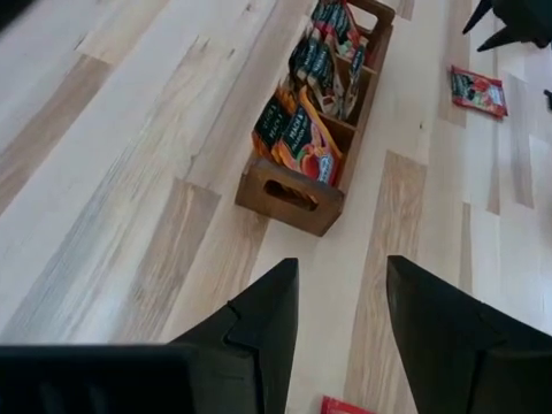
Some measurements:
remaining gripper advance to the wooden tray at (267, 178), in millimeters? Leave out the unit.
157
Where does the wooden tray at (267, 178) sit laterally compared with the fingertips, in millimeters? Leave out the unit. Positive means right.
-42
